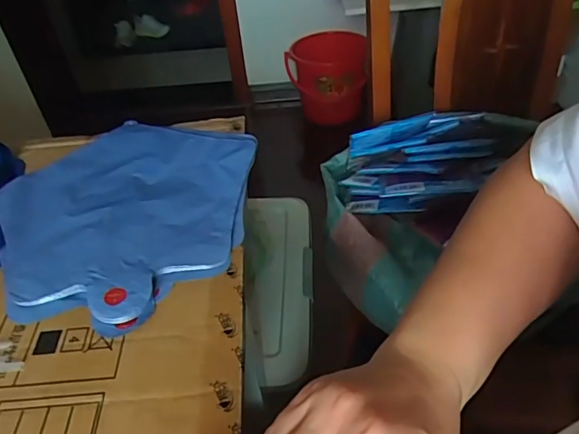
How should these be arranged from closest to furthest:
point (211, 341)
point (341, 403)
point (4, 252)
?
point (341, 403) → point (211, 341) → point (4, 252)

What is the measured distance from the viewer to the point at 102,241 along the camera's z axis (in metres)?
0.39

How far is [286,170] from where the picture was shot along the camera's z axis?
82.48 inches

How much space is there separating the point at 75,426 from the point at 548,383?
1.850 ft

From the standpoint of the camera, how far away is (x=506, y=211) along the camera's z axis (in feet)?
1.05

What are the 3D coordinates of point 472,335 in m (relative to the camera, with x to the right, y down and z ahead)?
(0.105, 0.068, 0.277)

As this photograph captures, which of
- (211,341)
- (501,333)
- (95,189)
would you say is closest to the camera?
(501,333)

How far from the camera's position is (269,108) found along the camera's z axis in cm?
231.0

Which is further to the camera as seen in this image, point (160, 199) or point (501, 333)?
point (160, 199)

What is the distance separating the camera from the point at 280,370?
76.2cm

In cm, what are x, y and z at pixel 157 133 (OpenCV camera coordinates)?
(-14.2, -9.0, 52.2)

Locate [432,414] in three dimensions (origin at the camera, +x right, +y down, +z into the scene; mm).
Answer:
(70, 97, 237)

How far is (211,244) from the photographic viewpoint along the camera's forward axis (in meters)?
0.39

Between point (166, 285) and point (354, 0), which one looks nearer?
point (166, 285)

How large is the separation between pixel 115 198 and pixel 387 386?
0.999 ft

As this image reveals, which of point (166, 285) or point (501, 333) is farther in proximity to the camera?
point (166, 285)

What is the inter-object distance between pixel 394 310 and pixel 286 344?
9.69 inches

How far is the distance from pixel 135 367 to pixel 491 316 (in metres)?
0.22

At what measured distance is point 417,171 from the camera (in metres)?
0.66

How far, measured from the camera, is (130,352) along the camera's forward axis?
0.32 m

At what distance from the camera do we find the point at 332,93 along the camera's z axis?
204.1cm

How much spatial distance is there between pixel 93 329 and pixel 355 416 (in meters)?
0.20

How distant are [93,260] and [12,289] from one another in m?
0.06
